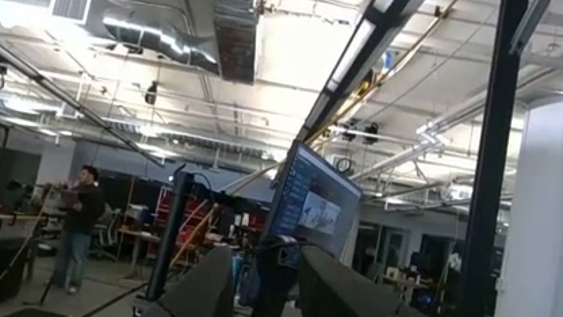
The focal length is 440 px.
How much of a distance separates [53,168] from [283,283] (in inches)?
228.61

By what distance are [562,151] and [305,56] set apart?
2.247m

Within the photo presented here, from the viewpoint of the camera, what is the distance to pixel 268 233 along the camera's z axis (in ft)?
3.569

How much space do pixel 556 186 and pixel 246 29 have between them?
2.751 m

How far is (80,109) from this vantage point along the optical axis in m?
5.612

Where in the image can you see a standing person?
[77, 226]

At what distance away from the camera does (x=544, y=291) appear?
3623 millimetres

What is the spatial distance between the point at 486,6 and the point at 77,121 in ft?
16.338

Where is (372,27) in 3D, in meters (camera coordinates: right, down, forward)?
(0.476, -0.695, 2.472)

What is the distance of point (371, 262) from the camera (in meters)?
5.752

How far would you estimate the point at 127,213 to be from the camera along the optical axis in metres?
5.808

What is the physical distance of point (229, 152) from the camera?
6098 mm

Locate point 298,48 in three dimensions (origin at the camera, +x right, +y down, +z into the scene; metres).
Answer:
(0.134, -0.988, 4.072)

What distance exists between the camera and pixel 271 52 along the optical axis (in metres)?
4.235

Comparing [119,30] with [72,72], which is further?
[72,72]

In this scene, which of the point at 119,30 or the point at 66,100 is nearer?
the point at 119,30

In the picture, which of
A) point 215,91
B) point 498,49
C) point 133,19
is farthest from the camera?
point 215,91

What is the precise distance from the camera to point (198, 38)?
12.666 feet
